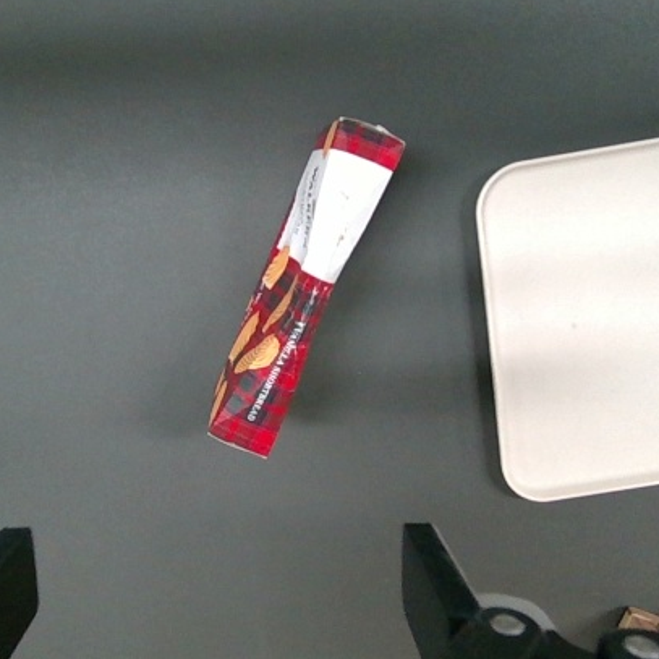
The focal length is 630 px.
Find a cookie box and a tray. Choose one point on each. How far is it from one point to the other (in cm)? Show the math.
Cookie box: pixel (298, 298), depth: about 37.0 cm
Tray: pixel (645, 305), depth: about 47.3 cm
Offset across the image: about 26.9 cm
Depth offset = 47.3 - 37.0 = 10.3 cm
Straight-line distance = sqrt(offset across the image^2 + depth offset^2) = sqrt(26.9^2 + 10.3^2) = 28.8 cm
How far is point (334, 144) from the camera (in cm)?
35.7
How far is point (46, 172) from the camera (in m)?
0.463
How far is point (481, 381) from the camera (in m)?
0.489
